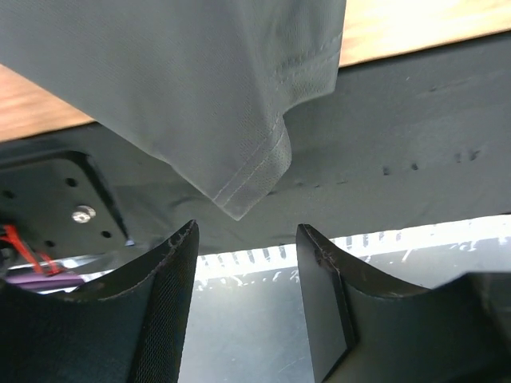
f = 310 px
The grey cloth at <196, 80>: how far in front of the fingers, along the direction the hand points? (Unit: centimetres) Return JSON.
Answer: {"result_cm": 5.7}
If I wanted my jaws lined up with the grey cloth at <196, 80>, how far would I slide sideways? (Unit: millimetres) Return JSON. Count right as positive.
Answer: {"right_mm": -25}
